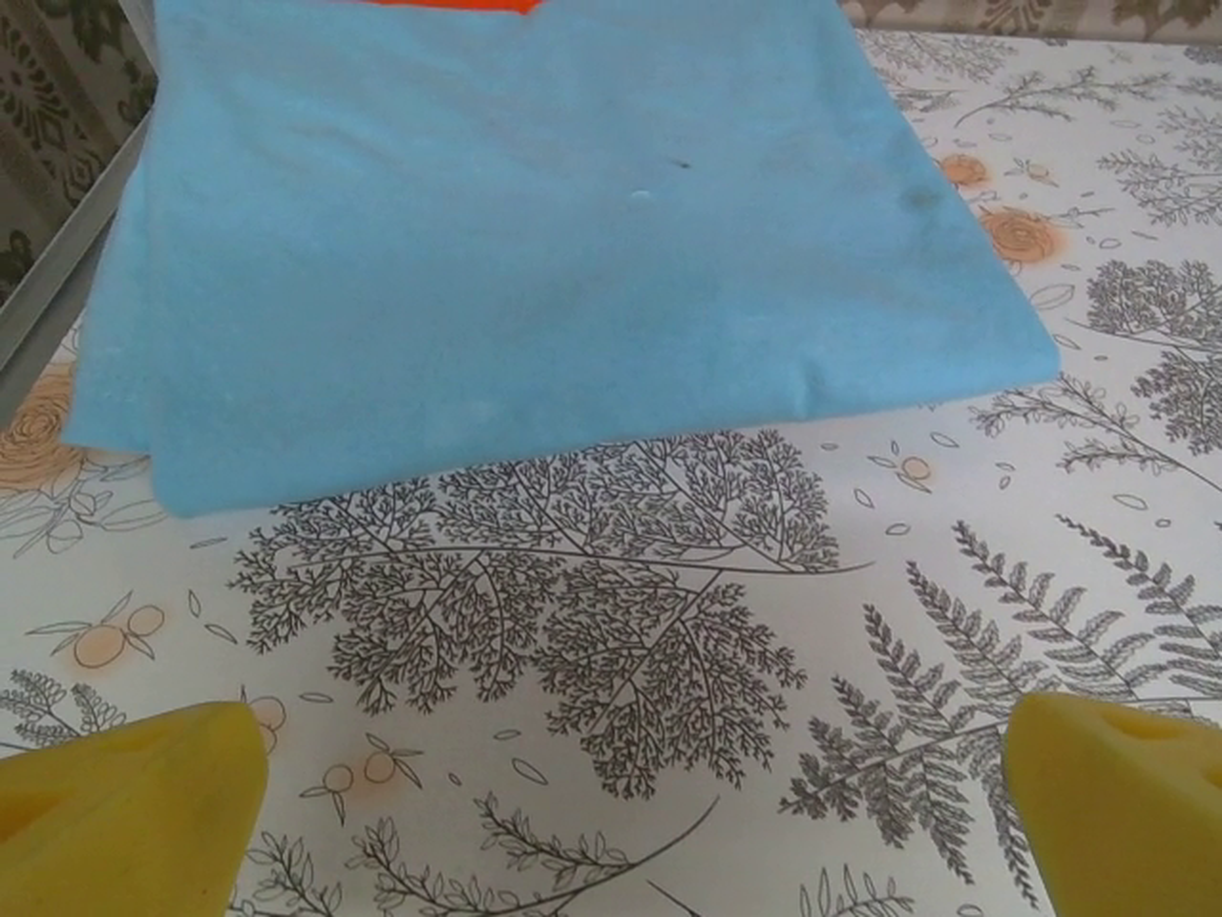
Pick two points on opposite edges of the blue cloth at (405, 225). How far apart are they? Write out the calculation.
Real size ~ 24.6 cm
Endpoints: (104, 267), (927, 155)
Apparent size = sqrt((927 - 104)**2 + (267 - 155)**2) = 831 px
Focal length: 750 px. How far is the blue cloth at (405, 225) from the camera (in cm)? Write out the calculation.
Distance = focal length * real size / apparent size = 750 * 24.6 / 831 = 22.2 cm
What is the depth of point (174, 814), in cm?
7.7
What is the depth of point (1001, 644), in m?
0.181
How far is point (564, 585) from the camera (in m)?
0.189
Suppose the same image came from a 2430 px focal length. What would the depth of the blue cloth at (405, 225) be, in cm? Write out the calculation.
Distance = focal length * real size / apparent size = 2430 * 24.6 / 831 = 71.9 cm
